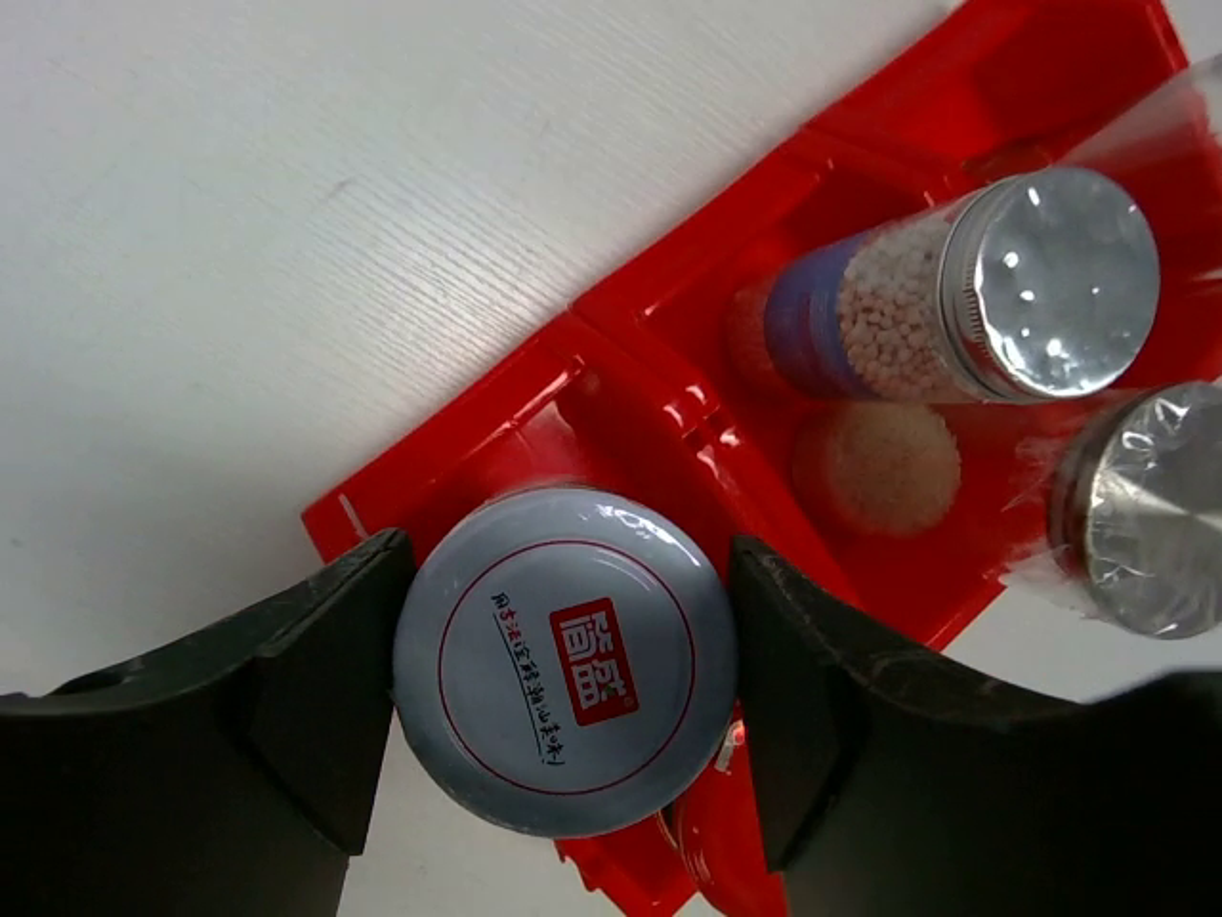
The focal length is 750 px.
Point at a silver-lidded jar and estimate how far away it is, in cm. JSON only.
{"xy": [1135, 507], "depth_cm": 19.0}
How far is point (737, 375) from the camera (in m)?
0.32
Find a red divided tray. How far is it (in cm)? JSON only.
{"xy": [621, 400], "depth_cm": 25.1}
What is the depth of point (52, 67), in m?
0.25
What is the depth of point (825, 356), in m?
0.25
